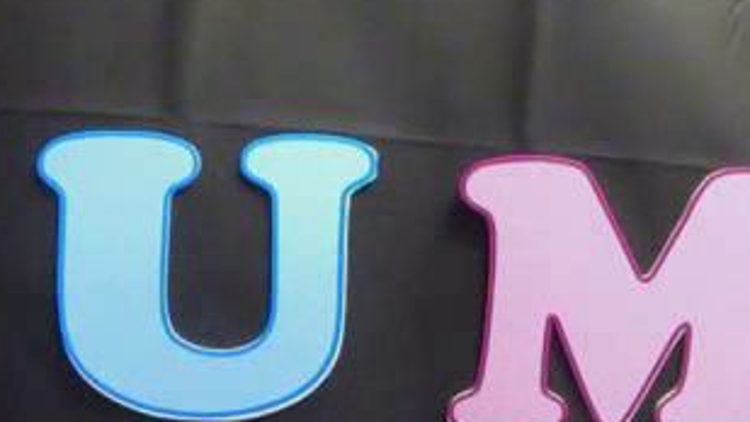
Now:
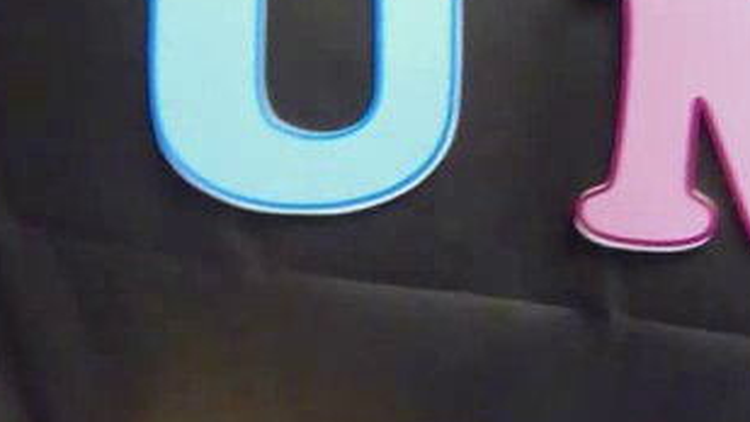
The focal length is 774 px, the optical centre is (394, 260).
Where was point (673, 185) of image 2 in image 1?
[530, 387]
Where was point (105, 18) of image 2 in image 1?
[12, 228]
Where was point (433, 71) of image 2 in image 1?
[322, 296]
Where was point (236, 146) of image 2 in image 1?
[142, 360]
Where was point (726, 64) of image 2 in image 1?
[575, 285]
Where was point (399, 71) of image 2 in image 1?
[292, 295]
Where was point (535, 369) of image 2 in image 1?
out of view
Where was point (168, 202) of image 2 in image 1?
[74, 408]
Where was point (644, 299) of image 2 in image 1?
out of view
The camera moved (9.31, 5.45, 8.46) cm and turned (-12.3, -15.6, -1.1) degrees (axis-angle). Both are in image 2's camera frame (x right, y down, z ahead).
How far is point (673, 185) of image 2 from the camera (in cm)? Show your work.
Match in image 1: (530, 387)
Lens distortion: too large to triangulate
Depth: about 56.6 cm
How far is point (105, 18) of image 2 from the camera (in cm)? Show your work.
Match in image 1: (12, 228)
Lens distortion: too large to triangulate
Depth: about 66.3 cm
